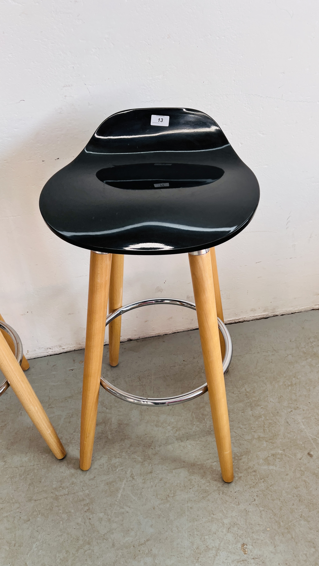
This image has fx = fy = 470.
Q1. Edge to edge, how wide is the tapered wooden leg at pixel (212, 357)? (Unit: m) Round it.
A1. 0.04 metres or so.

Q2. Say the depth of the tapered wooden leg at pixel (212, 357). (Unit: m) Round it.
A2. Looks like 0.99 metres.

